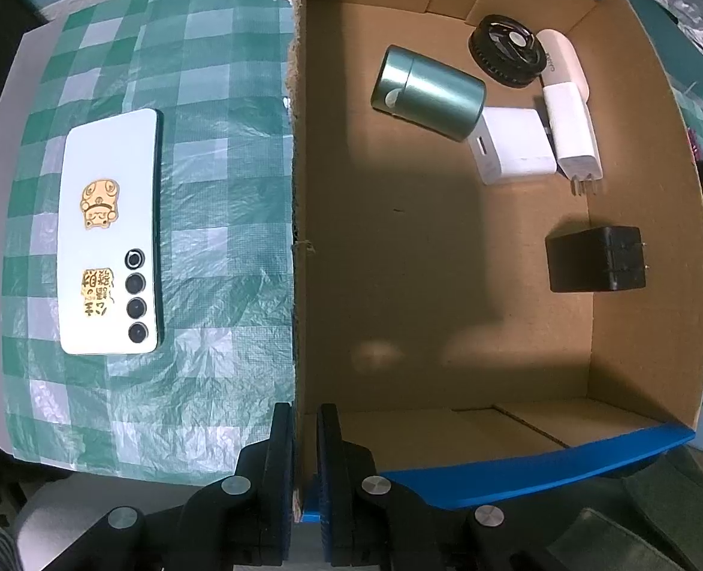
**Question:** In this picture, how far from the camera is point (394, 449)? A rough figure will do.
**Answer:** 15 centimeters

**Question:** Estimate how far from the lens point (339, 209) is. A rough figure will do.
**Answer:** 21 centimeters

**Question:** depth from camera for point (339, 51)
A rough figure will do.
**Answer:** 22 centimeters

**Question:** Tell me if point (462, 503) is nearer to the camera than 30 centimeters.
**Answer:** yes

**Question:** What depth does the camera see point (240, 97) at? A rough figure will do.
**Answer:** 21 centimeters

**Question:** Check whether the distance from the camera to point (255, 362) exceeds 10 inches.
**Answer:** no

